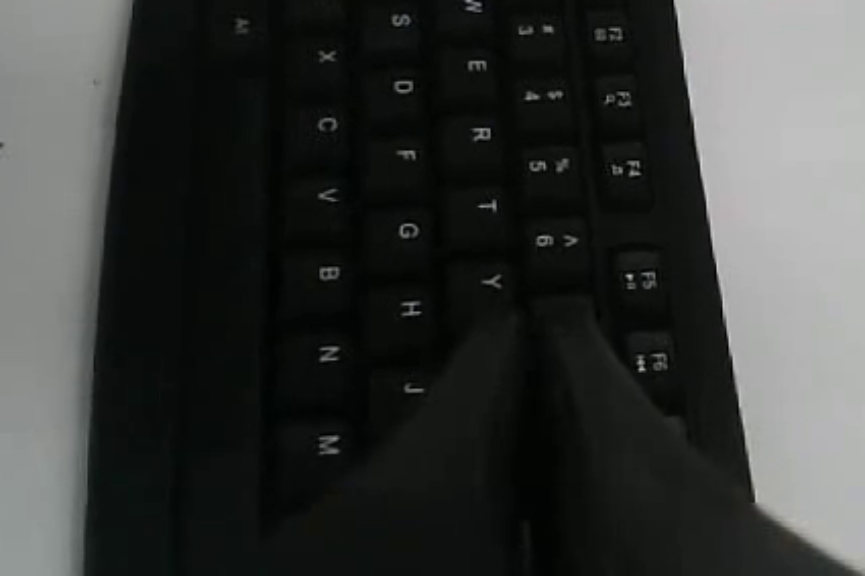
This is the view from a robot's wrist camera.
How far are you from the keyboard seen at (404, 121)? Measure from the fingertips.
0.142 metres
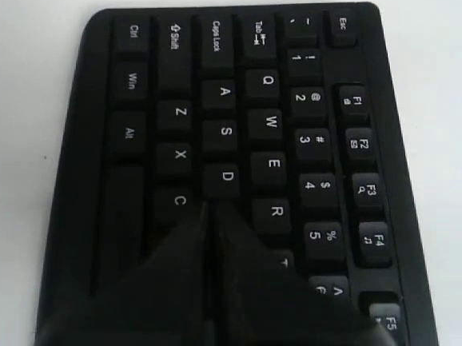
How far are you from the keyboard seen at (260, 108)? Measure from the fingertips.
0.072 metres
